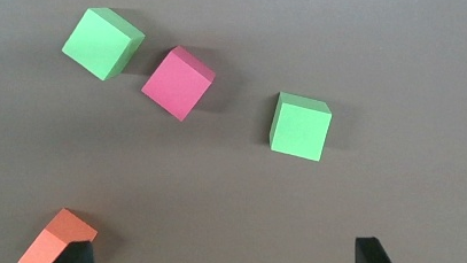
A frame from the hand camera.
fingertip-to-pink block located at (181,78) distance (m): 0.356
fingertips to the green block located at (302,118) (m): 0.363
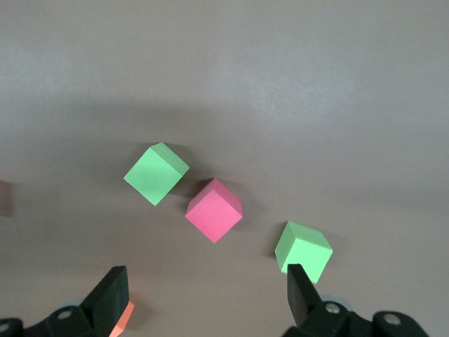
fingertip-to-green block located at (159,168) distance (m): 0.228
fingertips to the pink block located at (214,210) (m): 0.219
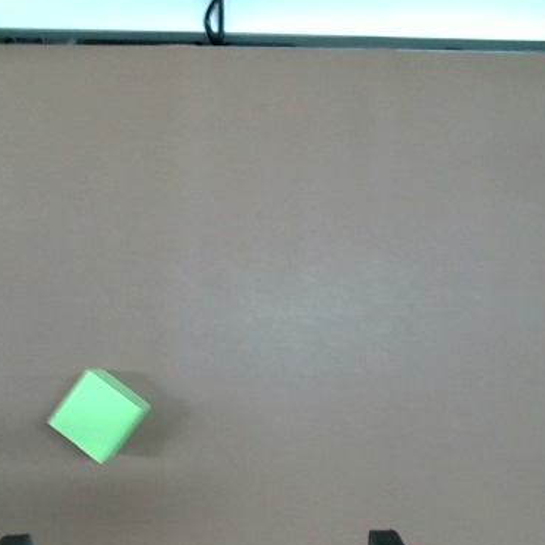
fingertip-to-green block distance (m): 0.352
